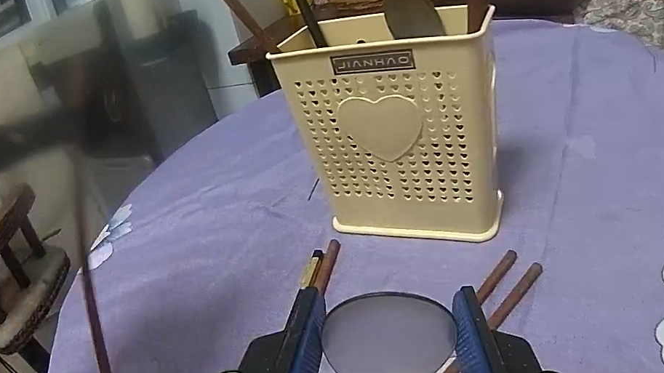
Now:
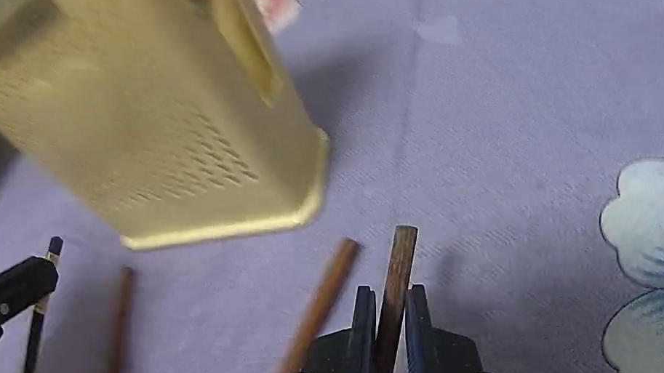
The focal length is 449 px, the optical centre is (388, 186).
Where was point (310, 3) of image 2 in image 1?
hidden
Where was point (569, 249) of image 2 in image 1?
[643, 283]
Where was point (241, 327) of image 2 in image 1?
[434, 292]
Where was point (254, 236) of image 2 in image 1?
[447, 242]
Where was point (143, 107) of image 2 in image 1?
[430, 138]
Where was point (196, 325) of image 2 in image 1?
[397, 286]
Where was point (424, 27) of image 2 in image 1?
[570, 141]
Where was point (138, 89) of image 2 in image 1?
[435, 126]
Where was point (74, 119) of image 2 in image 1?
[373, 128]
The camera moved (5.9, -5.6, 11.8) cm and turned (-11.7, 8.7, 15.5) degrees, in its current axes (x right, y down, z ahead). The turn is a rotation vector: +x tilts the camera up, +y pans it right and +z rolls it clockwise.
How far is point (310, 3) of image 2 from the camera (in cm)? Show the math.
Match in image 1: hidden, so can't triangulate
Depth ≈ 34.7 cm
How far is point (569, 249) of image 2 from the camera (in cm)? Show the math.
Match in image 1: (643, 283)
Lens distortion: too large to triangulate
Depth ≈ 15.8 cm
